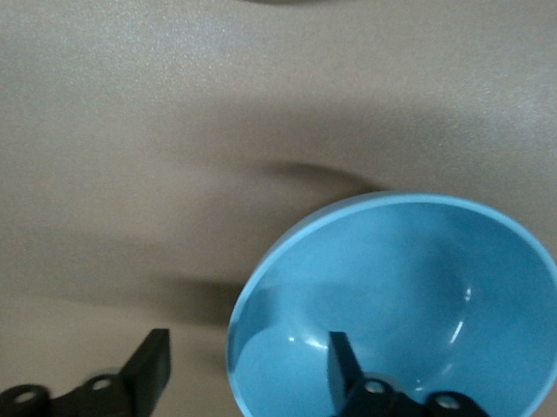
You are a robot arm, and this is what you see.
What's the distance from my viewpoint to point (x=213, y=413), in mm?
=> about 223 mm
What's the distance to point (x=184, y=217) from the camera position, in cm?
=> about 18.5 cm
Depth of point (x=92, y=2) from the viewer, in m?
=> about 0.156 m
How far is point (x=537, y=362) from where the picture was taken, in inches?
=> about 6.2 in
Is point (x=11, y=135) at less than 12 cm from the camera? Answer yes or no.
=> no
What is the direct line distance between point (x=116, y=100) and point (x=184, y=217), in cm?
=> about 6.2 cm
